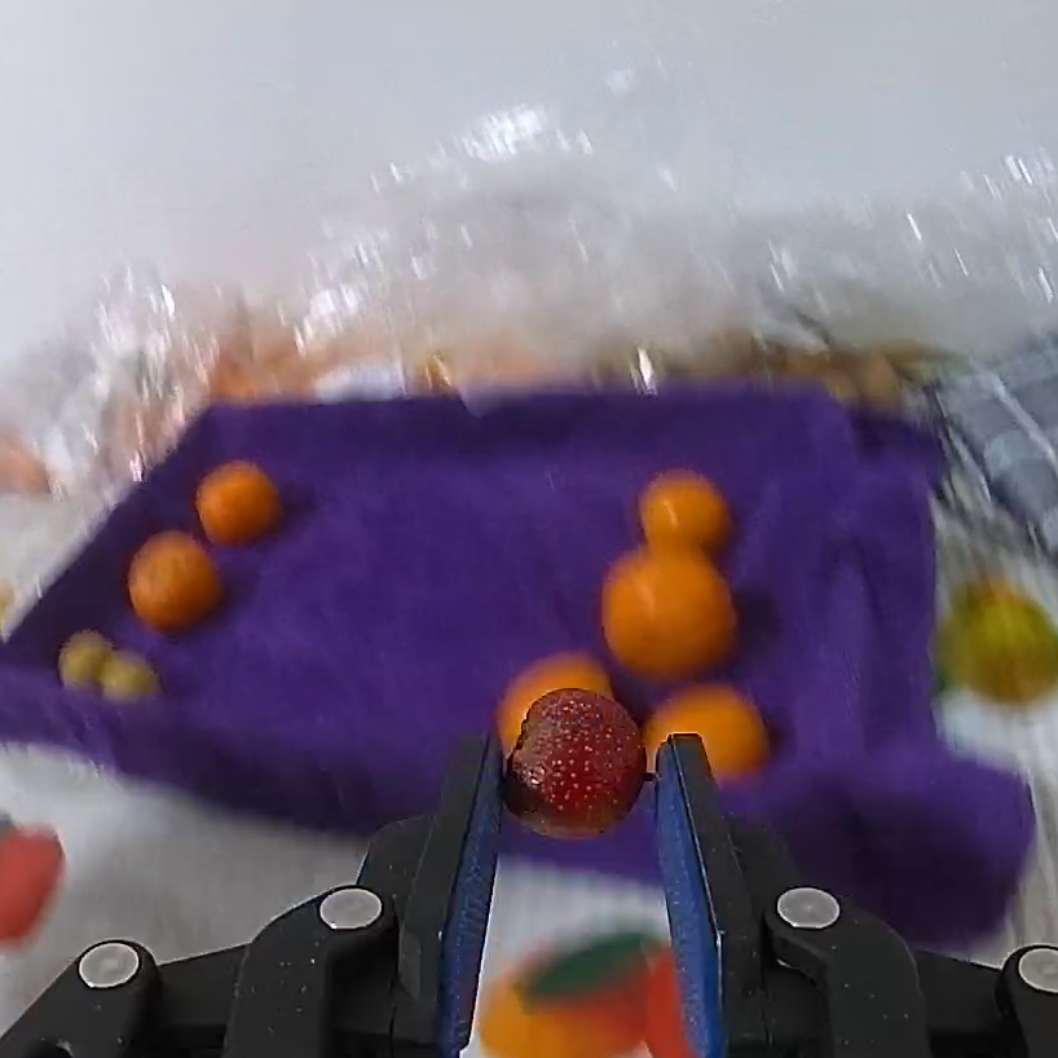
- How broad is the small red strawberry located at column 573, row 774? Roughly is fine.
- 2 centimetres.
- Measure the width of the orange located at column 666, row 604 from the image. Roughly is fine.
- 4 centimetres.
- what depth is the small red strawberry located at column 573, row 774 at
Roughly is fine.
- 11 centimetres.
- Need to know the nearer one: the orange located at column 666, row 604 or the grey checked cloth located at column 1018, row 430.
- The orange.
